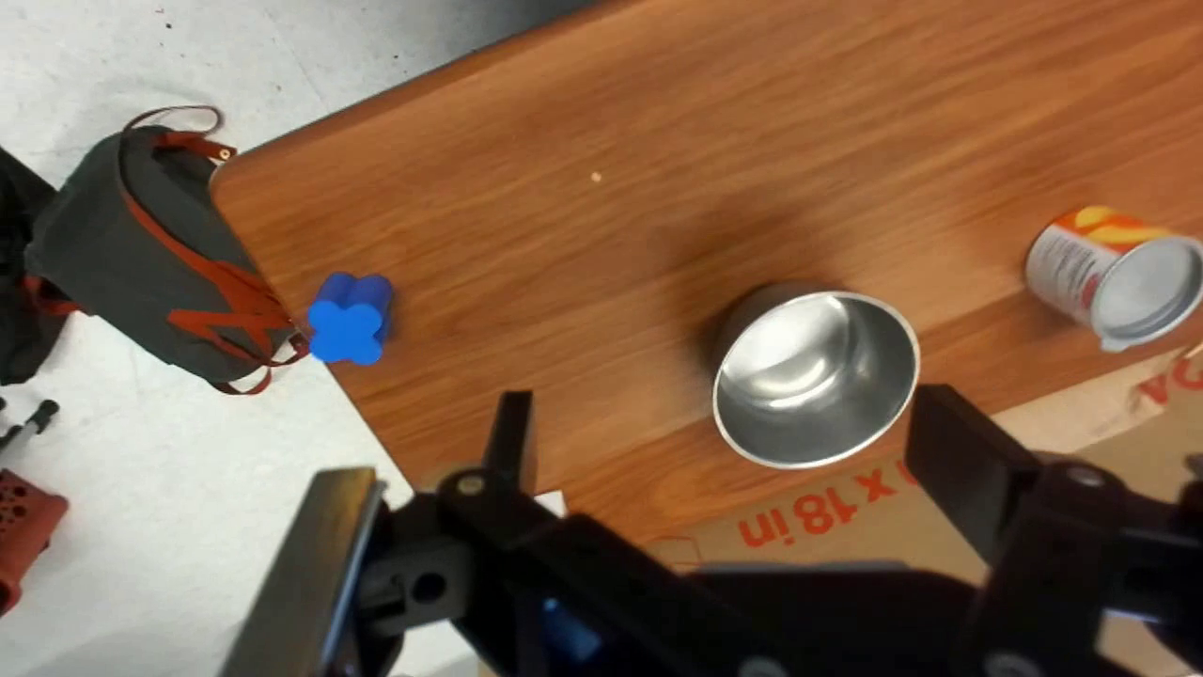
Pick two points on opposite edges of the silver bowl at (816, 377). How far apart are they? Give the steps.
Actual span: about 10.9 cm
Edges: (800, 467), (830, 290)
Span in pixels = sqrt((830 - 800)^2 + (467 - 290)^2) = 180 px
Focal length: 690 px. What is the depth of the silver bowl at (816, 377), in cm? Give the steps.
Distance = focal length * actual span / span in pixels = 690 * 10.9 / 180 = 41.8 cm
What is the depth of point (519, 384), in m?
0.423
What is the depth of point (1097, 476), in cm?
11.6
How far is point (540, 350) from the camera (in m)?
0.415
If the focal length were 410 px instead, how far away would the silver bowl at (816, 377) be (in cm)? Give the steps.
Distance = focal length * actual span / span in pixels = 410 * 10.9 / 180 = 24.8 cm
